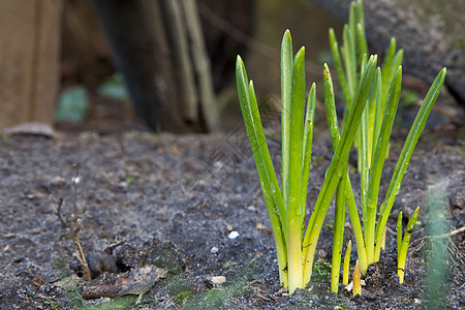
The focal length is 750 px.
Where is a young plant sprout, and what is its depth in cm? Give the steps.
Location: (298, 160)
Endpoints: (289, 32), (291, 292)
Size in pixels = √((291 − 289)² + (292 − 32)²) = 260 px
Real size ≈ 14.3 cm
Depth = focal length × real size ÷ size in pixels = 750 × 14.3 ÷ 260 = 41.2 cm
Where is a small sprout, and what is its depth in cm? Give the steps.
Location: (404, 243)
Endpoints: (399, 282), (416, 208)
Size in pixels = √((416 − 399)² + (282 − 208)²) = 76 px
Real size ≈ 4.4 cm
Depth = focal length × real size ÷ size in pixels = 750 × 4.4 ÷ 76 = 43.4 cm
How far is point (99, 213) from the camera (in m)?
0.558
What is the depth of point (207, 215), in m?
0.542
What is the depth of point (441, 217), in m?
0.488
